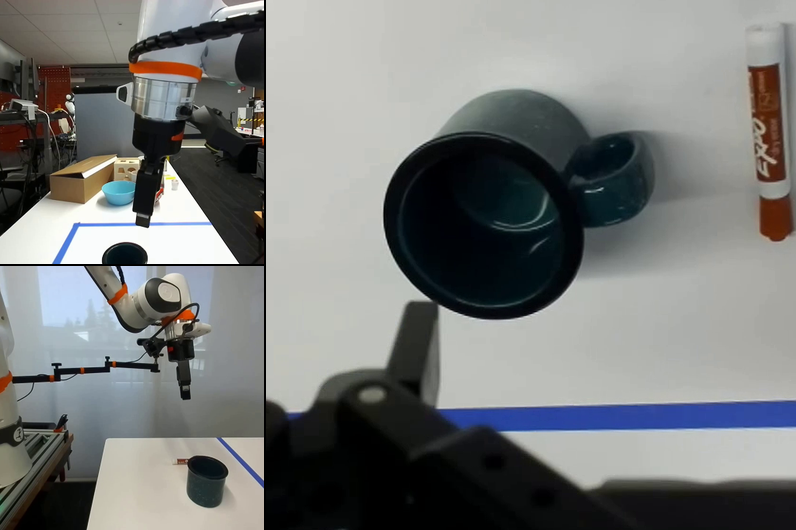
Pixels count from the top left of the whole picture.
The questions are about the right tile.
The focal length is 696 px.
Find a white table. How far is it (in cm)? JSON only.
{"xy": [277, 75], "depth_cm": 43.1}
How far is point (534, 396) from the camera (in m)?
0.52
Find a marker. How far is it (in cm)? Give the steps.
Pixel: (769, 125)
Opposite edges: (763, 25), (776, 241)
Apparent size = sqrt((776 - 763)^2 + (241 - 25)^2) = 216 px
Real size: about 12.2 cm
Distance = focal length * real size / apparent size = 696 * 12.2 / 216 = 39.3 cm
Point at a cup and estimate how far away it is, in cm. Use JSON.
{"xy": [515, 119], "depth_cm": 35.0}
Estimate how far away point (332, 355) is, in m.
0.54
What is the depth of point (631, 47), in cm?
37.6
